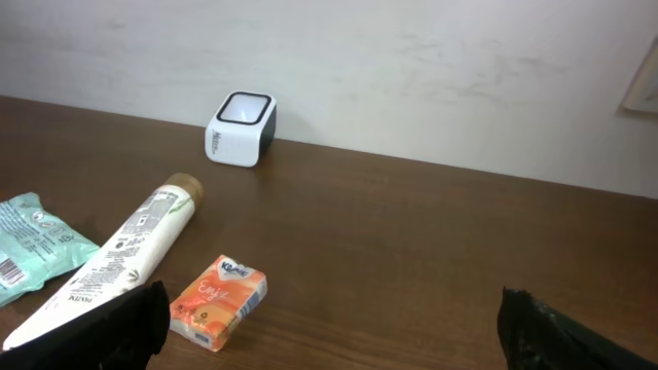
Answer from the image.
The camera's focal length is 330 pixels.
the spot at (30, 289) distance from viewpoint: 10.6 in
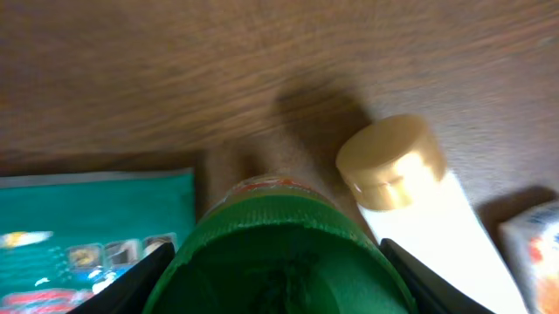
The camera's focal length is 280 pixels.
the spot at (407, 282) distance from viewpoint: 3.1 in
